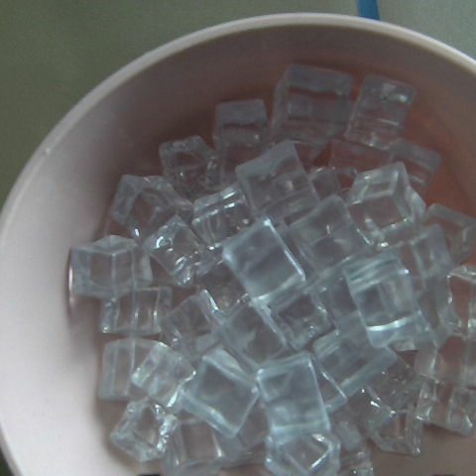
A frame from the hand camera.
1. The ice at (221, 394): how wide?
Approximately 1.0 inches.
